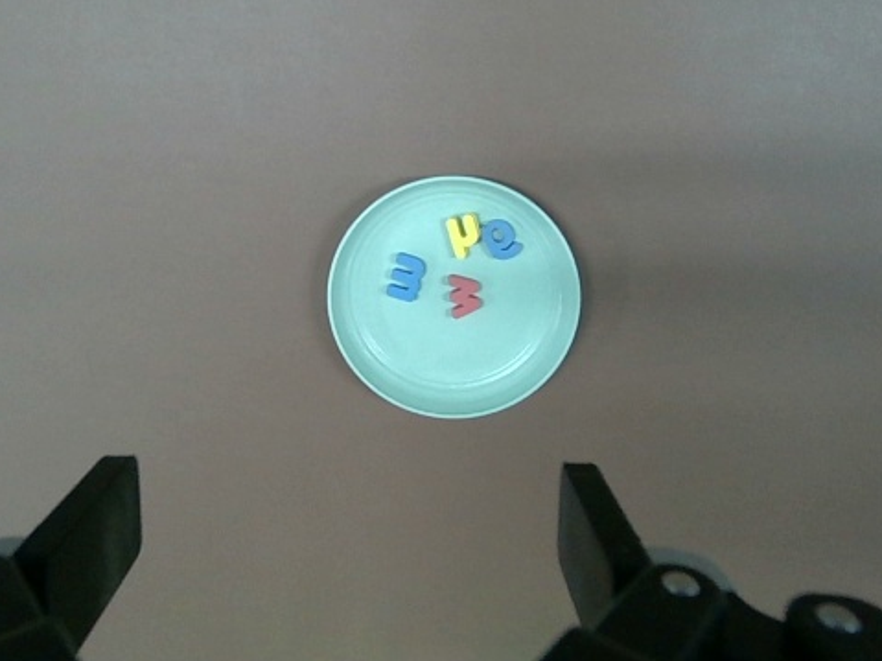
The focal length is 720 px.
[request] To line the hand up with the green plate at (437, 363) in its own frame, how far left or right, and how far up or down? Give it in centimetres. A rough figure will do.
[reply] right 4 cm and down 9 cm
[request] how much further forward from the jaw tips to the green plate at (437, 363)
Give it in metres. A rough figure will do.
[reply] 0.42 m
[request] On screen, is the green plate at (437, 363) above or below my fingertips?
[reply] above
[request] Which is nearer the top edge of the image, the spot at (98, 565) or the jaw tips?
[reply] the jaw tips
